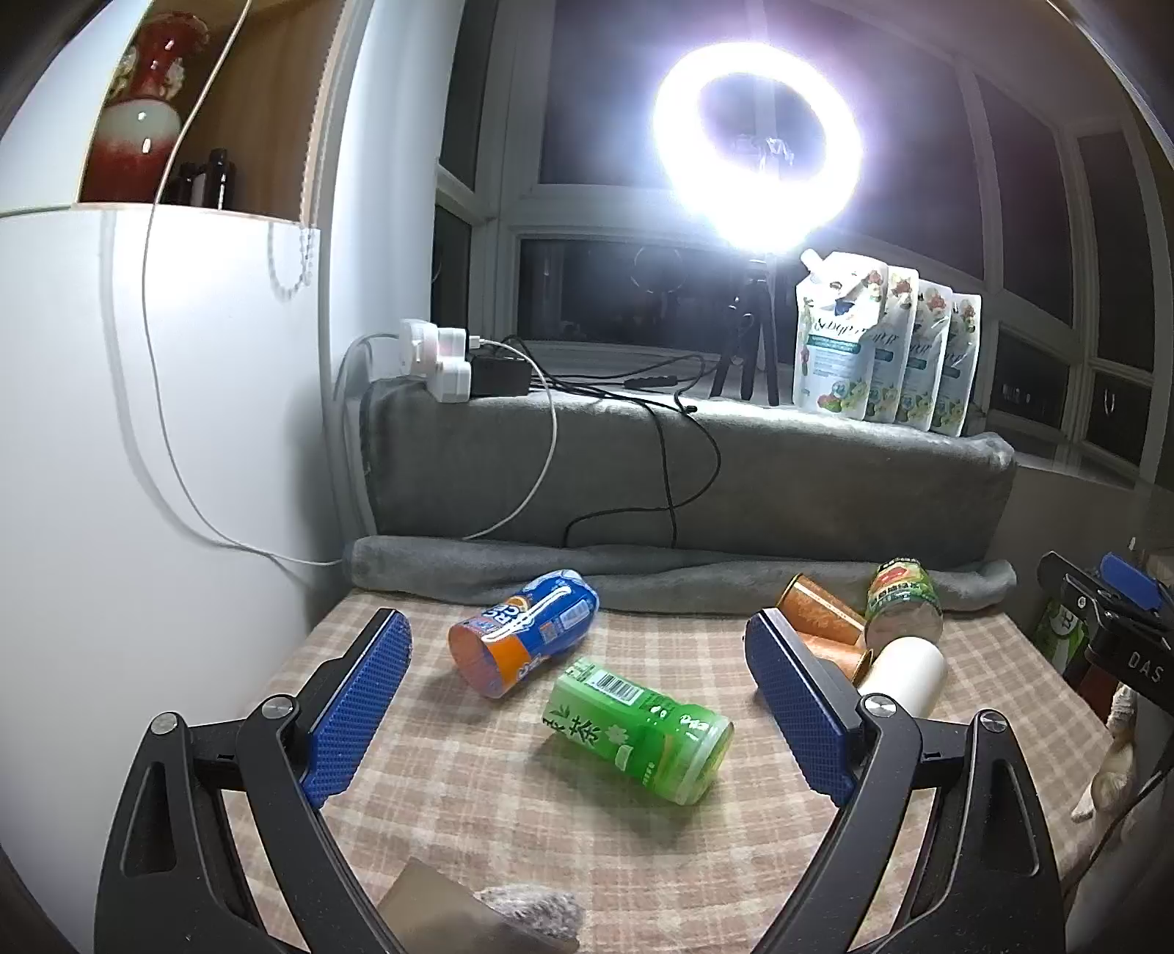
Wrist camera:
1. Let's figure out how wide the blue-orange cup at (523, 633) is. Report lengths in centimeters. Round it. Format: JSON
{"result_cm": 6}
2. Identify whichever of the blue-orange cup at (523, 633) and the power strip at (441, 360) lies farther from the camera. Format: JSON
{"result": "power strip"}
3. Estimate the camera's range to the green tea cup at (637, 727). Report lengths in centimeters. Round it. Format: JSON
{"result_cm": 24}
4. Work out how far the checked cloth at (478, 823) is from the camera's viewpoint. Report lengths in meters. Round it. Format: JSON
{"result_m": 0.22}
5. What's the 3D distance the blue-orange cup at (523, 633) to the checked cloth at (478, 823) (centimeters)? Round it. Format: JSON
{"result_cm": 15}
